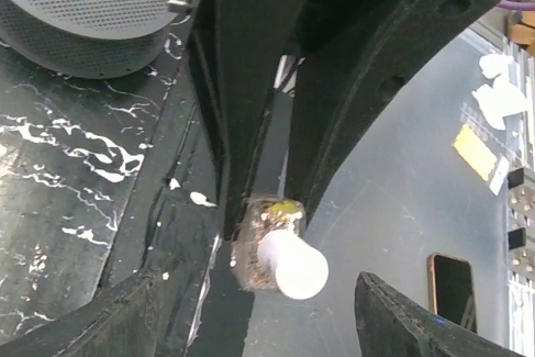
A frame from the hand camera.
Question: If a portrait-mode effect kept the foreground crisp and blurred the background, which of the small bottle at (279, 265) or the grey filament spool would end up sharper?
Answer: the small bottle

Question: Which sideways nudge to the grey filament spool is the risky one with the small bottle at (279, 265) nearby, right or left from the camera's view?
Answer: right

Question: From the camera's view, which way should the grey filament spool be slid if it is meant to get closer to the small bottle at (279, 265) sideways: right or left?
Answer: right

